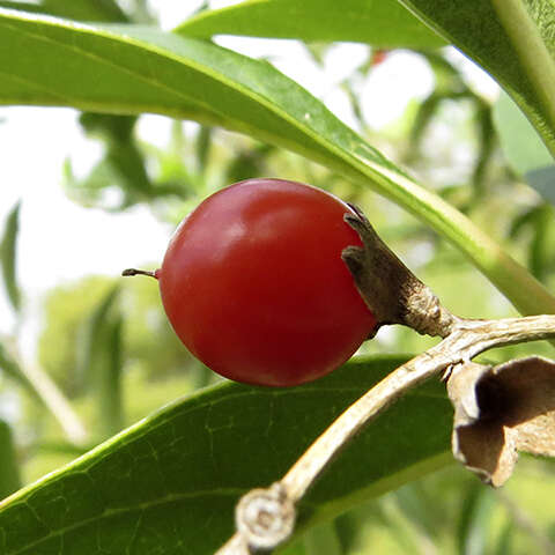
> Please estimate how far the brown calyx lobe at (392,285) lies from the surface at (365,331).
5 mm.
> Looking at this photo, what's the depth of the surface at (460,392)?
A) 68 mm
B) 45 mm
A)
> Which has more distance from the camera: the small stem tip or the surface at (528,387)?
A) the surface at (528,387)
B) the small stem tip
B)
